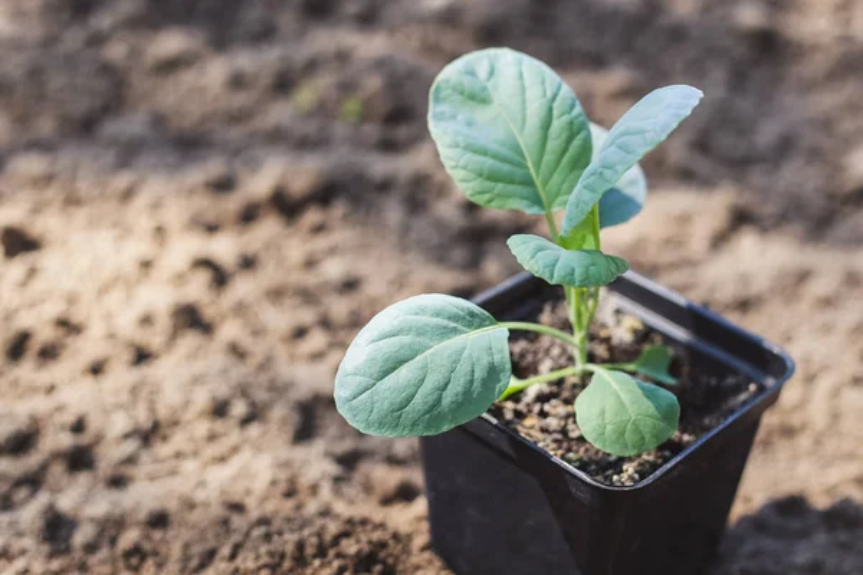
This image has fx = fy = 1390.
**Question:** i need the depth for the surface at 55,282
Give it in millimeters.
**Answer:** about 549 millimetres

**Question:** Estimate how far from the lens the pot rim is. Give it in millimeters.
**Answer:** about 453 millimetres

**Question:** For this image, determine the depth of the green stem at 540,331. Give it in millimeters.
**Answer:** about 417 millimetres

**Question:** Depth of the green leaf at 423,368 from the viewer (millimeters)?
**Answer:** about 370 millimetres

